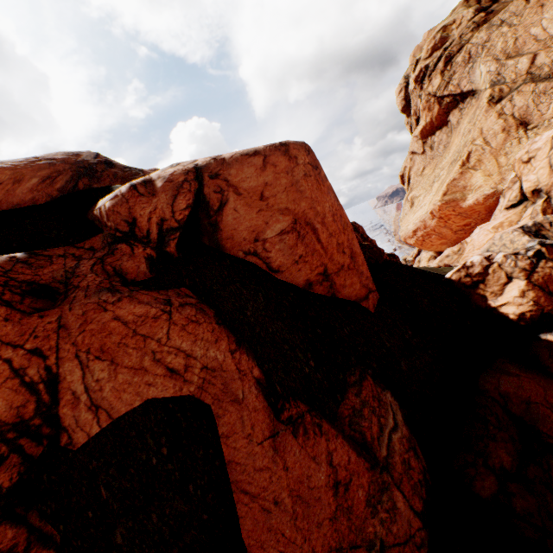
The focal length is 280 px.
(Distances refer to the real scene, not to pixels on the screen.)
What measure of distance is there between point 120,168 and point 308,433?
1006 centimetres

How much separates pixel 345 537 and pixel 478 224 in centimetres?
2855

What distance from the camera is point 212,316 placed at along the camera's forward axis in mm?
5555

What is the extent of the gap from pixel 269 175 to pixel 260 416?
5.44 m

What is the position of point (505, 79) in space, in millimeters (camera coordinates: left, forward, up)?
(-19446, 23438, 16663)

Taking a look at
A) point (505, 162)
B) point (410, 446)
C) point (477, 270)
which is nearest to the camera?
point (410, 446)

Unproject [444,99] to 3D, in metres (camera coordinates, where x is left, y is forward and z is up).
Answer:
(-17.47, 28.73, 18.36)

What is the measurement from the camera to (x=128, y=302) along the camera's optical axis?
5156 mm

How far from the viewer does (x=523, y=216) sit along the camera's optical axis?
1770 cm

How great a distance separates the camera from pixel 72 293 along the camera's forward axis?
5078 mm

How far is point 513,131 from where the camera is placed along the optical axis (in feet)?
72.9

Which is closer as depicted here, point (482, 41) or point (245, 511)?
point (245, 511)

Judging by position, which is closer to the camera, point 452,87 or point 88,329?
point 88,329

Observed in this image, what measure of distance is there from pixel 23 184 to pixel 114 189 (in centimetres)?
200

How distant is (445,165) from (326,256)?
28348 mm

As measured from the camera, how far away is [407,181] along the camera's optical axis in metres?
34.1

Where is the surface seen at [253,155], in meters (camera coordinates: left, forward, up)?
(0.59, 7.16, 3.12)

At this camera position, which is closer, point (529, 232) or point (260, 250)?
point (260, 250)

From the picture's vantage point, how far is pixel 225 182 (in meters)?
6.87

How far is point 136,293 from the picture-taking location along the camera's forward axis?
5.36m

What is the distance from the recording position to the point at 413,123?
33.8 meters

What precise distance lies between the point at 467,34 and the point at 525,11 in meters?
4.83

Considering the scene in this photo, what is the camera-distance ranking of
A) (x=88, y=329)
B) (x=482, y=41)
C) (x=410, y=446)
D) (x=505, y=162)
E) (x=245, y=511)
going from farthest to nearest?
(x=482, y=41)
(x=505, y=162)
(x=410, y=446)
(x=88, y=329)
(x=245, y=511)
